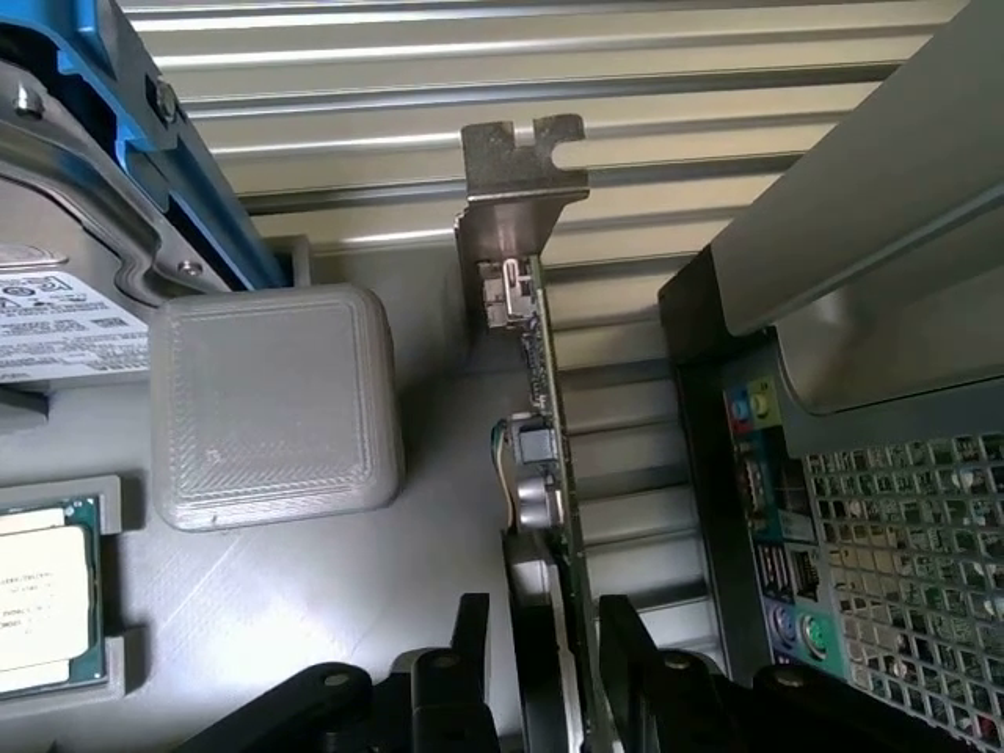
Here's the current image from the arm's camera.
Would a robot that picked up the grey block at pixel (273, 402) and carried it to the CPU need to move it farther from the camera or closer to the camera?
farther
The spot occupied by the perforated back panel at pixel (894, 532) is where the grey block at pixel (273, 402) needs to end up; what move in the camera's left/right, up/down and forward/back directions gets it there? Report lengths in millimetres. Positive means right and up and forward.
(119, -33, 74)
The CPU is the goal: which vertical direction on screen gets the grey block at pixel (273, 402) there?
down
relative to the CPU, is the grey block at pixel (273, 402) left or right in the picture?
right
